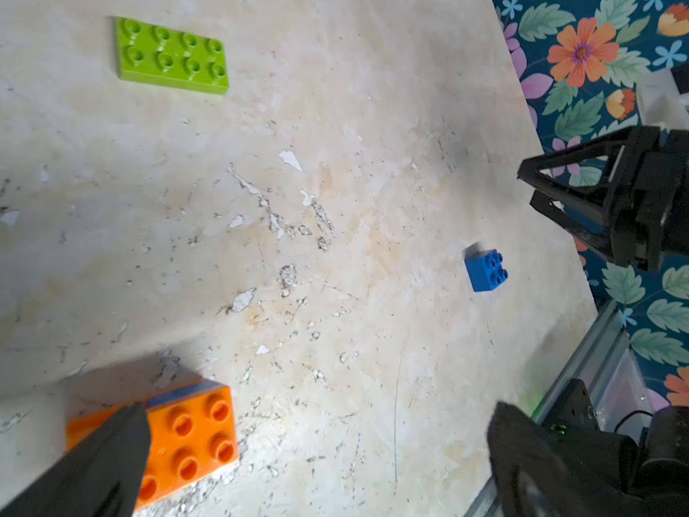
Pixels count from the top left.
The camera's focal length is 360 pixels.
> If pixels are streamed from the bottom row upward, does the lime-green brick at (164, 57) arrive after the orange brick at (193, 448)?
yes
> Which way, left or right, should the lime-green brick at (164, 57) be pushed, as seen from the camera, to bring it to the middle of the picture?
right
